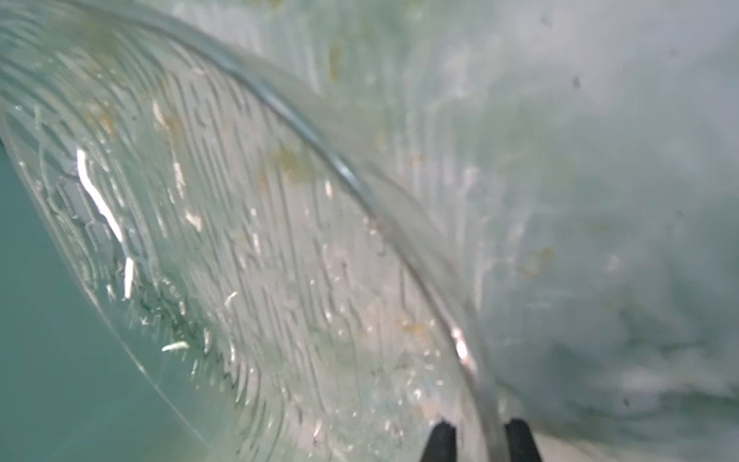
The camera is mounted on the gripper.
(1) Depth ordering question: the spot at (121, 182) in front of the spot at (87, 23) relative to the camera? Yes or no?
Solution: No.
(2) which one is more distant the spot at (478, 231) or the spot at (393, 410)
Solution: I'd go with the spot at (393, 410).
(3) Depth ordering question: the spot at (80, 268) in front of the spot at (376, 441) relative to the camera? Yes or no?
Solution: No.
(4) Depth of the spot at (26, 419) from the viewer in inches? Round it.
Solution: Approximately 7 inches.
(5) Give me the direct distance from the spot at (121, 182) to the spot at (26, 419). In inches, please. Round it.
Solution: About 3 inches.
